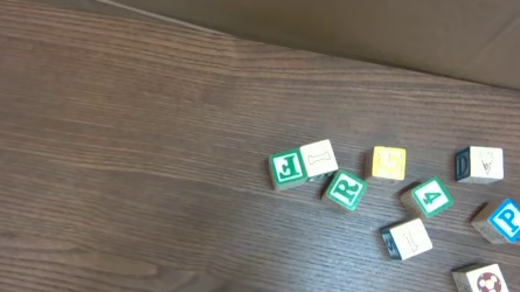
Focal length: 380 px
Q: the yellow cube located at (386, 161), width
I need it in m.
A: 0.035 m or so.
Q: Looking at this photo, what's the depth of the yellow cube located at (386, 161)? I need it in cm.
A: Somewhere near 35.6 cm.
